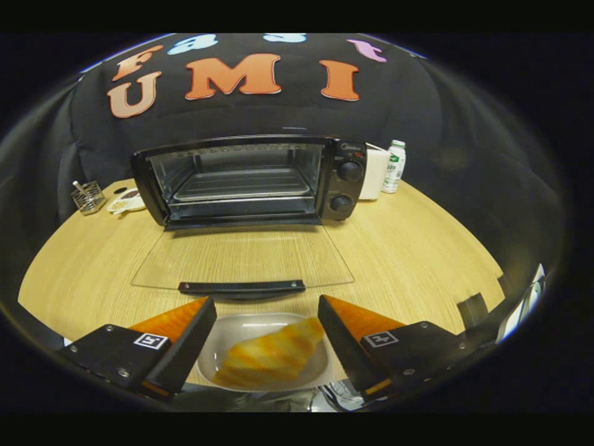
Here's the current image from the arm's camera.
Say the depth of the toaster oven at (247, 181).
40.6 centimetres
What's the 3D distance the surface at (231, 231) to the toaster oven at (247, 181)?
12.8 centimetres
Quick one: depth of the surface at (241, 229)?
36.9 centimetres
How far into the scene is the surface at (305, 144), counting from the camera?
27.9 centimetres
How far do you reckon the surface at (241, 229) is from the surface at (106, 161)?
112.3 centimetres
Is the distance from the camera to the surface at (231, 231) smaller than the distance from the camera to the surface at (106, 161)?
yes
